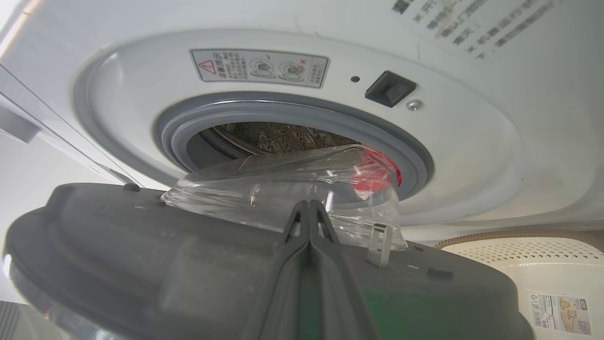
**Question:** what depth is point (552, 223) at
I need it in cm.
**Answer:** 29.5 centimetres, roughly.

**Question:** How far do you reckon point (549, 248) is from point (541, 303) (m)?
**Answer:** My estimate is 0.107 metres.

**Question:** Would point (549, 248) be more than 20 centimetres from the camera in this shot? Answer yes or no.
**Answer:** Yes

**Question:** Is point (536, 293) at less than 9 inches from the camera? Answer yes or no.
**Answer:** No

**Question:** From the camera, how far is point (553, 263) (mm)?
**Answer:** It's roughly 372 millimetres from the lens.

